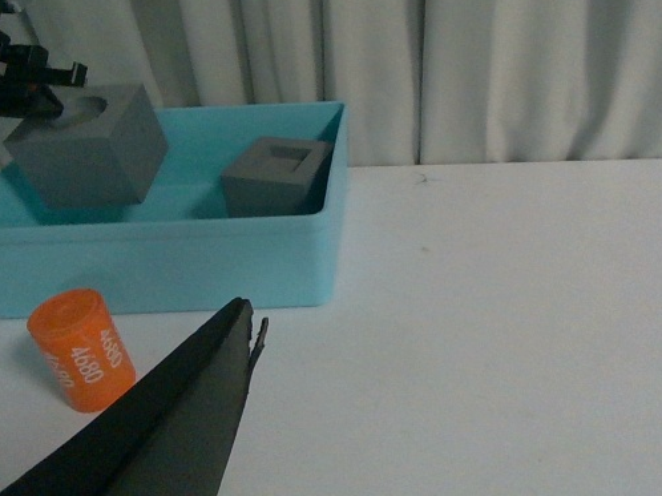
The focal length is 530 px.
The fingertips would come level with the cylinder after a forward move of 17 centimeters.
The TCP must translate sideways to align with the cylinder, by 22 centimeters left.
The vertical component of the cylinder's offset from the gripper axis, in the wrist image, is 21 centimeters down.
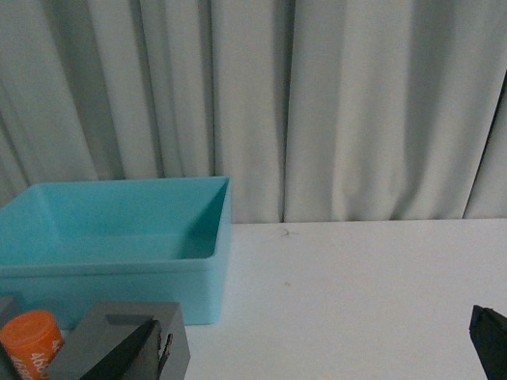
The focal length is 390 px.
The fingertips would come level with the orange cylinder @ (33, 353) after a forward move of 18 centimeters.
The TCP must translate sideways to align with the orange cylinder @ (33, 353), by 23 centimeters left.
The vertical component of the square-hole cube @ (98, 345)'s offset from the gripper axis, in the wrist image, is 19 centimeters down.
